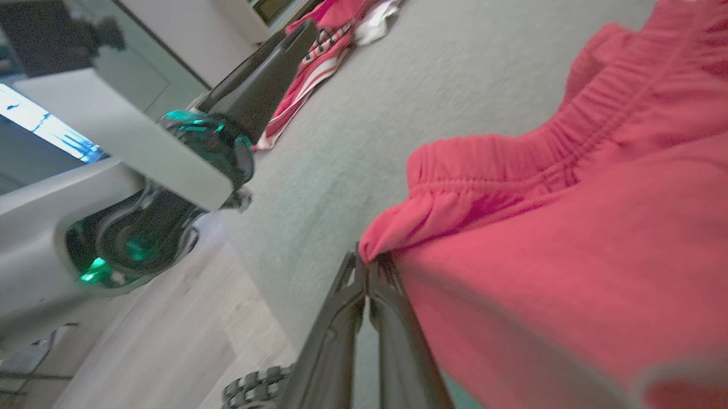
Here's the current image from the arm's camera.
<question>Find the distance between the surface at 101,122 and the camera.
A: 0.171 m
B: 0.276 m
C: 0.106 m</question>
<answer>C: 0.106 m</answer>
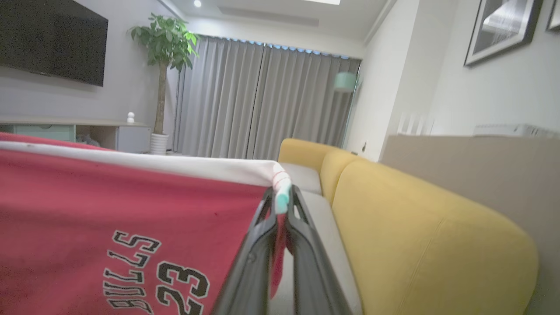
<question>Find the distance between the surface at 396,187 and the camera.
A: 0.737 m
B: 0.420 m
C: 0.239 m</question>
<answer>A: 0.737 m</answer>
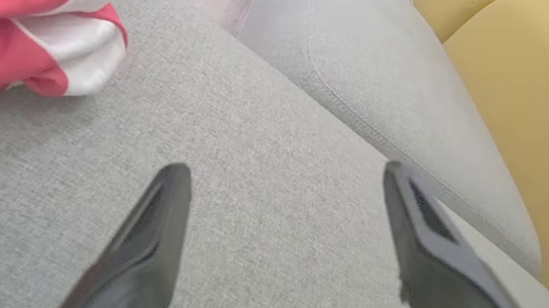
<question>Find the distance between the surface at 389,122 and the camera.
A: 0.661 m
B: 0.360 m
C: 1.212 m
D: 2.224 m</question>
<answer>A: 0.661 m</answer>
